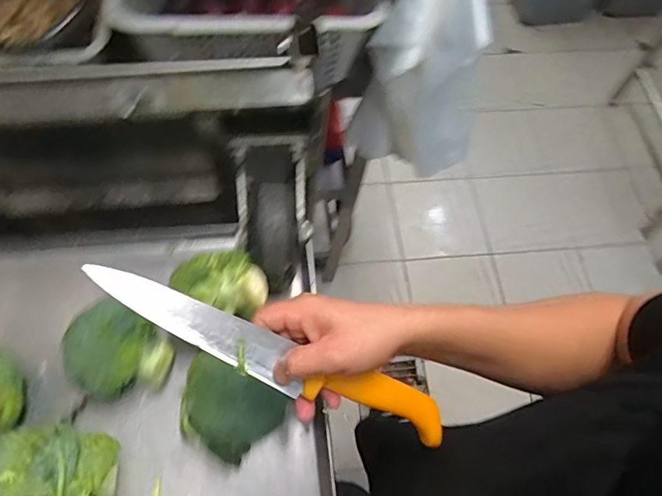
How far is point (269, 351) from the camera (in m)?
0.390
